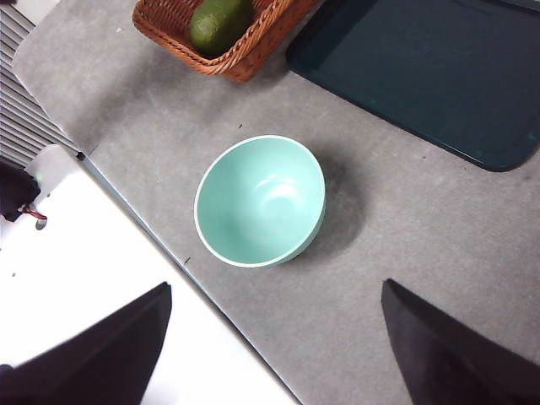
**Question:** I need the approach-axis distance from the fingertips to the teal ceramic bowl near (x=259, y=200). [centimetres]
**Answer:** 25.1 centimetres.

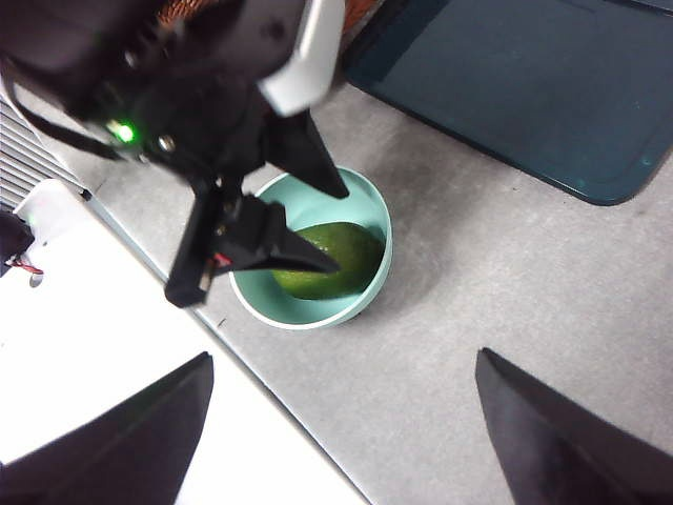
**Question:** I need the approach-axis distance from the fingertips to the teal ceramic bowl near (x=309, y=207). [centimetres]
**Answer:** 25.6 centimetres.

